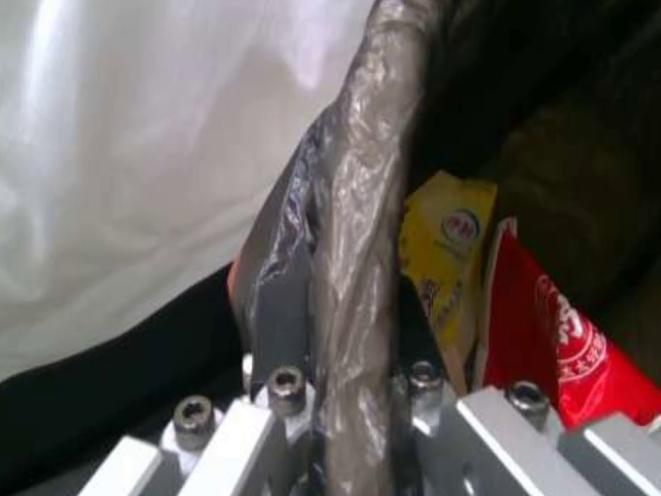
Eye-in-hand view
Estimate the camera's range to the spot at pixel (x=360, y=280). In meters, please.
0.104 m.
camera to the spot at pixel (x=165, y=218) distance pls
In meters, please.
0.225 m.
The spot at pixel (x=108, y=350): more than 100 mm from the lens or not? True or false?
True.
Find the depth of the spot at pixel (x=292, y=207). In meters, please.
0.137 m.
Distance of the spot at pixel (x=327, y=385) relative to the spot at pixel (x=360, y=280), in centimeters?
1.8 cm.
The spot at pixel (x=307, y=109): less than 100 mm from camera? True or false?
False.
